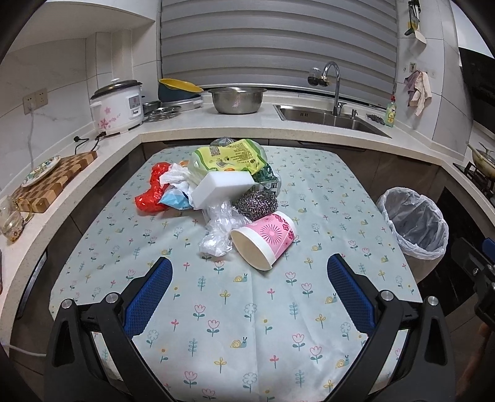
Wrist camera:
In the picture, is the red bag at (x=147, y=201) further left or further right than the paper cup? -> left
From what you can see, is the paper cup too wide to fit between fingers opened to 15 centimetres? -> no
